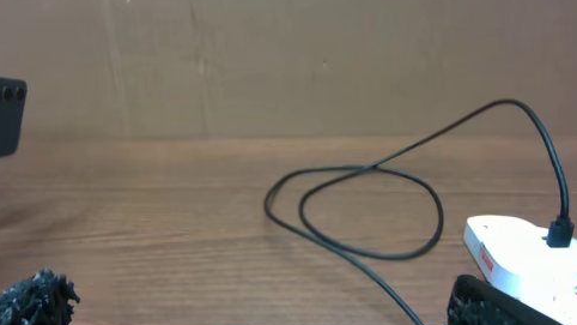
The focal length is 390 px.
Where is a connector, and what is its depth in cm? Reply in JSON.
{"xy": [562, 226], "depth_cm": 27.9}
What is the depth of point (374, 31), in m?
0.556
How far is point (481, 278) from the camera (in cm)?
33.2
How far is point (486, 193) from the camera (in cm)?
44.9
